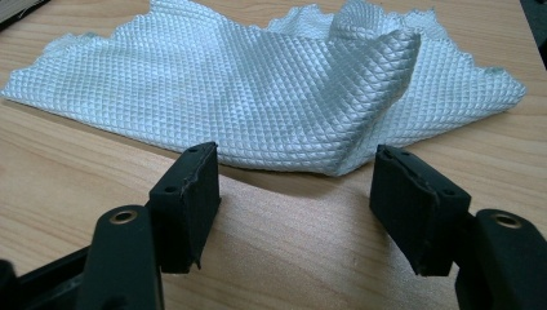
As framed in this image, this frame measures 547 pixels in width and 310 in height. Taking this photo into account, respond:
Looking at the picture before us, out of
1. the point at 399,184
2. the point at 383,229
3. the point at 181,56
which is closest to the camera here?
the point at 399,184

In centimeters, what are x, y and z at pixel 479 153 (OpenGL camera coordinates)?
(8.8, 0.1, -11.8)

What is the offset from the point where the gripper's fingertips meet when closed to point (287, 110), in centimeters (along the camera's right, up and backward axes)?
(-0.3, 2.7, -0.5)

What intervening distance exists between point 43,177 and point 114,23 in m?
0.113

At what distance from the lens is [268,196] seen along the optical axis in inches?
4.15

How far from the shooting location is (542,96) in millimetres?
139

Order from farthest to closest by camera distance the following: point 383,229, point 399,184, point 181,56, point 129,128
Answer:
point 181,56 → point 129,128 → point 383,229 → point 399,184

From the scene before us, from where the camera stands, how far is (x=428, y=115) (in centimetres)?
12.0

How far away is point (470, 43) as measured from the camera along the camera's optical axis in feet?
0.541

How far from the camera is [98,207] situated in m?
0.103

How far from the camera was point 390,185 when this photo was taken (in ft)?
0.268

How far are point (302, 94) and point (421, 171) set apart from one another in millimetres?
60

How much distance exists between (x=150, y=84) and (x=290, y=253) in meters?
0.103

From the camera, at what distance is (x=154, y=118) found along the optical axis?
0.123 metres

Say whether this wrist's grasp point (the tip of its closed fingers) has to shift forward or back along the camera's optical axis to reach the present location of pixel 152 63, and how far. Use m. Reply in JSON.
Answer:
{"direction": "forward", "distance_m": 0.030}

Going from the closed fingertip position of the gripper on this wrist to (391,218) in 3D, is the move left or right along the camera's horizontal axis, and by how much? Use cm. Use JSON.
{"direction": "right", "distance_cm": 2.6}

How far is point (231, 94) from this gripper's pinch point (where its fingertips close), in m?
0.049

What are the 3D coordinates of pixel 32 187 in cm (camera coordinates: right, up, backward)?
(-9.3, -1.2, -10.7)

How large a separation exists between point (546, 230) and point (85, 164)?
0.576ft

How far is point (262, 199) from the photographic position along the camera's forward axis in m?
0.105

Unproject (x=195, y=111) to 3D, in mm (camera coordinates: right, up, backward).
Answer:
(-34, 20, -125)

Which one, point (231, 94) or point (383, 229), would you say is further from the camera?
point (231, 94)

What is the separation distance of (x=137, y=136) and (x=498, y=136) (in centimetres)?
15.9

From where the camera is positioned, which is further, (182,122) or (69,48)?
(69,48)

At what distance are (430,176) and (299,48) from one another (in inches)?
3.38

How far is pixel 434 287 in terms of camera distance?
0.287 ft

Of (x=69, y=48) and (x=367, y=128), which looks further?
(x=69, y=48)
